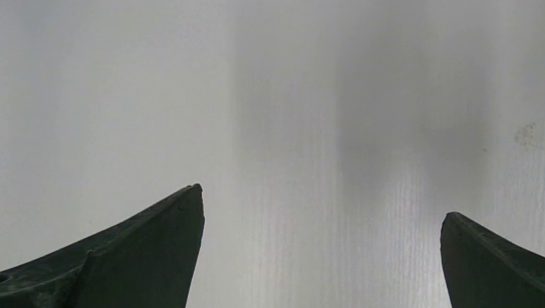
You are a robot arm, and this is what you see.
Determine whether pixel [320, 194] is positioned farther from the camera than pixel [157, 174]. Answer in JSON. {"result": false}
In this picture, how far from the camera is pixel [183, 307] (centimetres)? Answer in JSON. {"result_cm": 13.6}
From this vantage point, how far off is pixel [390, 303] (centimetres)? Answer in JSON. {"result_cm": 25.3}
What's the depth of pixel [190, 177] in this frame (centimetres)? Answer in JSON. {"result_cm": 31.4}
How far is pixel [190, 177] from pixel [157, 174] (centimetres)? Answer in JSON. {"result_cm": 2.9}
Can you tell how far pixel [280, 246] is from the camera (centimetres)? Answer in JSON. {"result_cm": 28.4}
